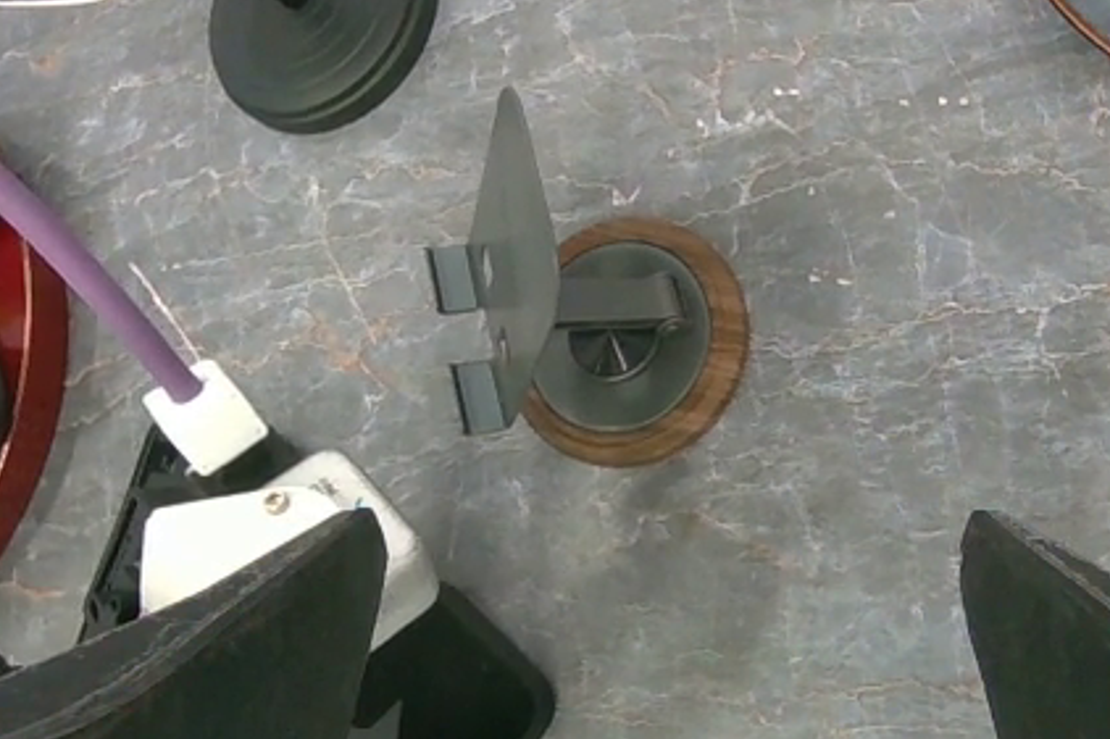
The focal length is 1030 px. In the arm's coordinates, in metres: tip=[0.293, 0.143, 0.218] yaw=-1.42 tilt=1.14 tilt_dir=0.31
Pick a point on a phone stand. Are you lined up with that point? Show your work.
Phone stand: pixel (619, 327)
Where the gripper would land if lowered straight down: (877, 601)
Error right in the picture ≈ -0.077 m
Error up in the picture ≈ 0.092 m
Picture right, in the arm's axes = (cos(yaw), sin(yaw)) = (cos(-1.42), sin(-1.42)) = (0.150, -0.989)
Picture up, in the arm's axes = (-sin(yaw), cos(yaw)) = (0.989, 0.150)
Move = error right · picture right + error up · picture up = -0.077 · (0.150, -0.989) + 0.092 · (0.989, 0.150) = (0.079, 0.090) m
Target = tip + move = (0.293, 0.143) + (0.079, 0.090) = (0.372, 0.233) m
Length of the move = √(0.079² + 0.090²) = 0.120 m
Lined up (within 0.02 m)? 0.120 ≥ 0.02, so no
